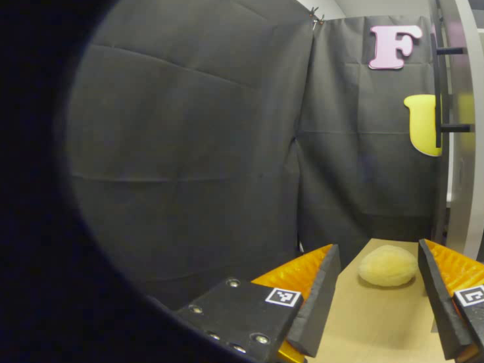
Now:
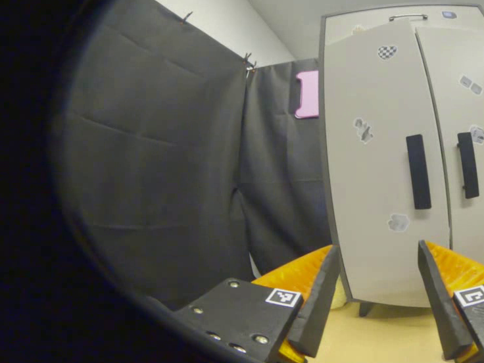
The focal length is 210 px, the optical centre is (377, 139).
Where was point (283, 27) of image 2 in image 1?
out of view
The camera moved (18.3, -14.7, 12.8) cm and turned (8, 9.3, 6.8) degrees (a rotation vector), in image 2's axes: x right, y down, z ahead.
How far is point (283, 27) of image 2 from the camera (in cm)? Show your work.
Same point in image 1: out of view, so can't triangulate
Depth by eye ≈ 204.3 cm
